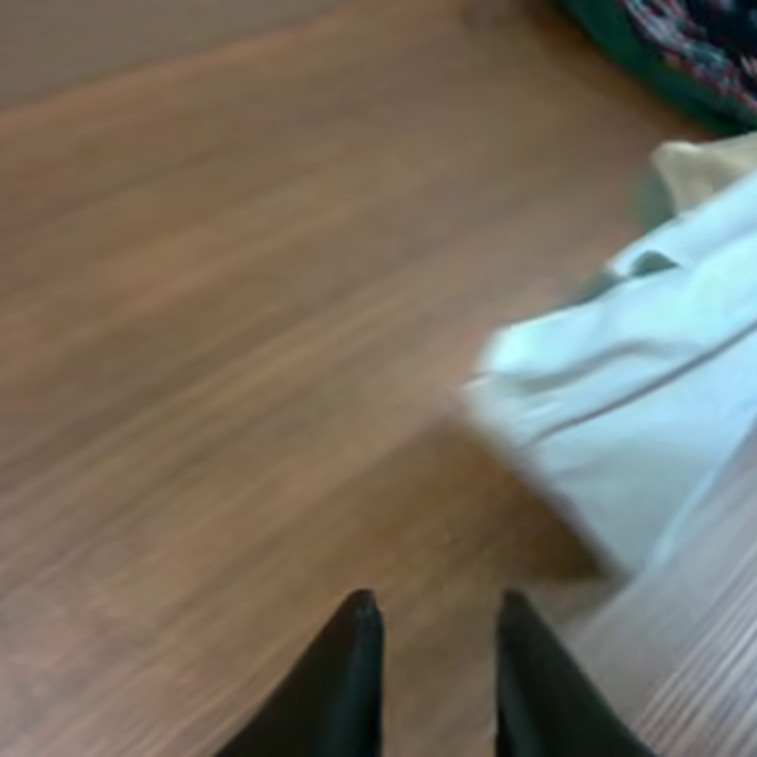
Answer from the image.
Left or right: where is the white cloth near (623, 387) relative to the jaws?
right
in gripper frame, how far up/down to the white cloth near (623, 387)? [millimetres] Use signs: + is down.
26
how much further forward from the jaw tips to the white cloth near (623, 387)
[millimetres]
125
